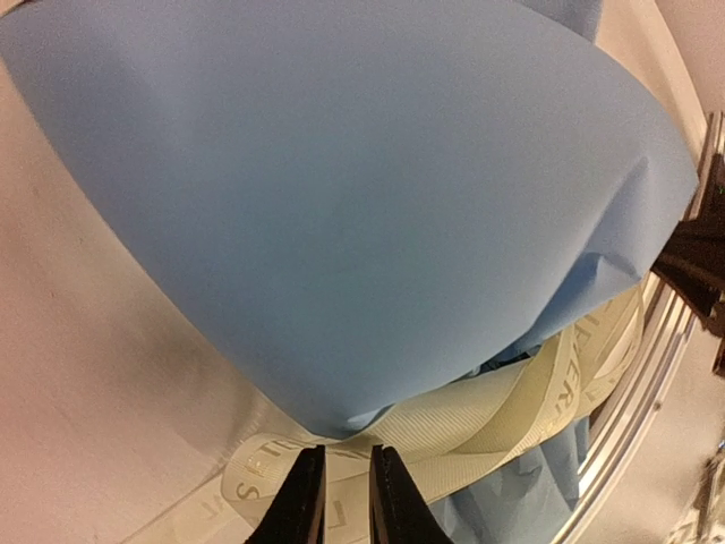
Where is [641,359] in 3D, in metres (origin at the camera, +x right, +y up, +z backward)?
(0.250, -0.082, -0.262)

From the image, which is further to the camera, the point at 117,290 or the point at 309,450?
the point at 117,290

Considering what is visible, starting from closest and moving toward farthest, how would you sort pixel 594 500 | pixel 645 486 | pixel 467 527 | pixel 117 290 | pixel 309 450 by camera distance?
1. pixel 309 450
2. pixel 467 527
3. pixel 117 290
4. pixel 594 500
5. pixel 645 486

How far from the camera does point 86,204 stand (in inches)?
4.89

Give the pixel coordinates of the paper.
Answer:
(340,204)

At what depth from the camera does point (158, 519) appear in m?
0.135

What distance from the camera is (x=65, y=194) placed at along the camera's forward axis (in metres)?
0.120

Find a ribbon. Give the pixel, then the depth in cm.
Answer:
(499, 414), 10.7 cm

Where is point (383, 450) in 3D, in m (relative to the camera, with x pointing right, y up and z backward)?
(0.007, -0.045, -0.086)

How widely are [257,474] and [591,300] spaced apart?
14.9cm

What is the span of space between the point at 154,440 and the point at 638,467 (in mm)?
428

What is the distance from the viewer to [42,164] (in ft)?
0.379

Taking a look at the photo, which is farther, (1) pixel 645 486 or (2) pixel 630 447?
(1) pixel 645 486

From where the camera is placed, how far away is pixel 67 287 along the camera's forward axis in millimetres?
122

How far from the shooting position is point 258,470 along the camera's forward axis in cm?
15.2

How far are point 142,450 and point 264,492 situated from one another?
5.8cm

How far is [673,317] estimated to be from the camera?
289mm

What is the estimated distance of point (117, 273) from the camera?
0.130 meters

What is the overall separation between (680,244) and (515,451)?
5.77 inches
